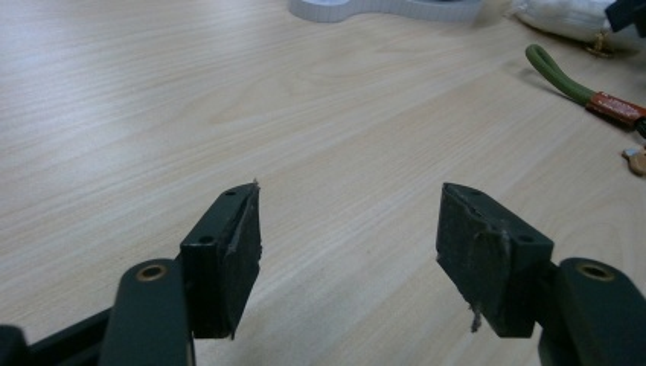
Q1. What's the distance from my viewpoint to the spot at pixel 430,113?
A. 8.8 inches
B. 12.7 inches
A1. A

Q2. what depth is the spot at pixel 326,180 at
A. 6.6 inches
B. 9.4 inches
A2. A

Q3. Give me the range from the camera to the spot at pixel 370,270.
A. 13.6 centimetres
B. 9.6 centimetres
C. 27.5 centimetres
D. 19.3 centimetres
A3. A

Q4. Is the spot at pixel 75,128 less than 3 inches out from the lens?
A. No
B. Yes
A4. A

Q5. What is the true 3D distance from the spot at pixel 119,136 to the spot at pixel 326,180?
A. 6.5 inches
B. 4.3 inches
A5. B

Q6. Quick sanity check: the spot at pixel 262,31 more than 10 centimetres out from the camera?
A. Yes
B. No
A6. A

